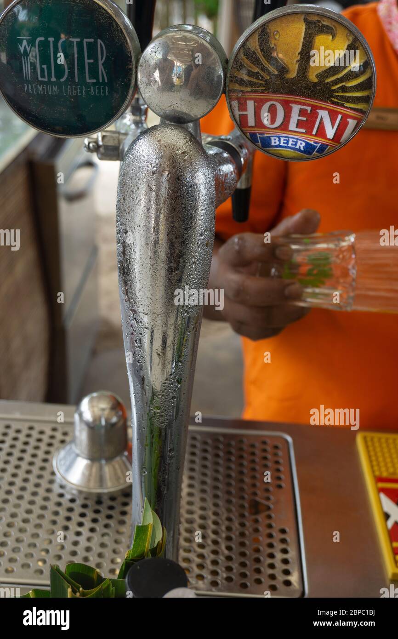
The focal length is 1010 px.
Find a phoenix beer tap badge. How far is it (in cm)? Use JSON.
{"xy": [300, 82], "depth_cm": 61.5}
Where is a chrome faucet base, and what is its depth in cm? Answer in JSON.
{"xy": [155, 310], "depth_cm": 64.5}
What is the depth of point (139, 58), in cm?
62.5
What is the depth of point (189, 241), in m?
0.630
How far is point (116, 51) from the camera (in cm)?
62.1
